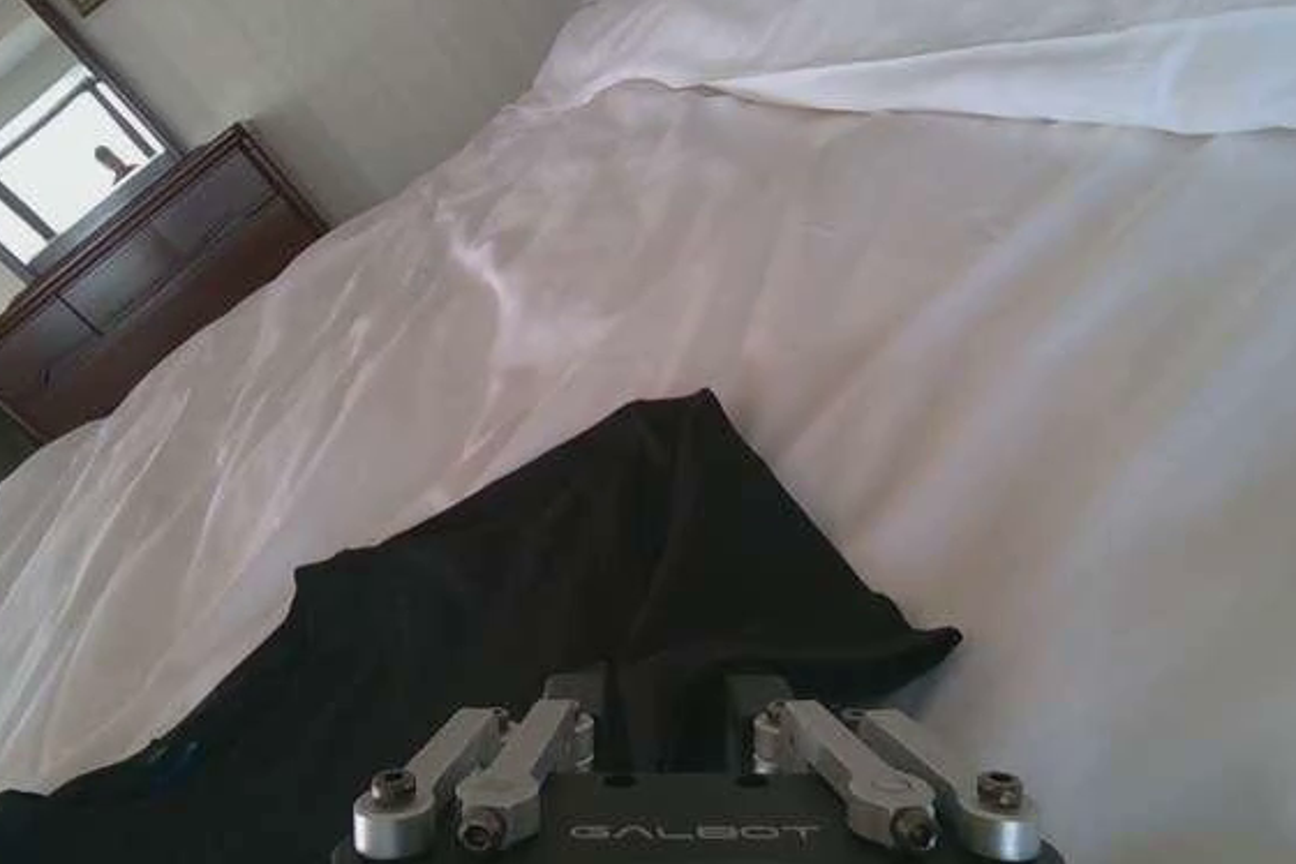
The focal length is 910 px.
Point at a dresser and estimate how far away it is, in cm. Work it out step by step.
Position in the image: (222, 220)
Edge pixels: (0, 407), (281, 174)
Apparent size = √((281 − 0)² + (407 − 174)²) = 365 px
Real size ≈ 111.2 cm
Depth = focal length × real size / apparent size = 910 × 111.2 / 365 = 277.2 cm
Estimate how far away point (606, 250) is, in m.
0.565
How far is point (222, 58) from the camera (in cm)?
296.9
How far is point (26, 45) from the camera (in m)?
2.780
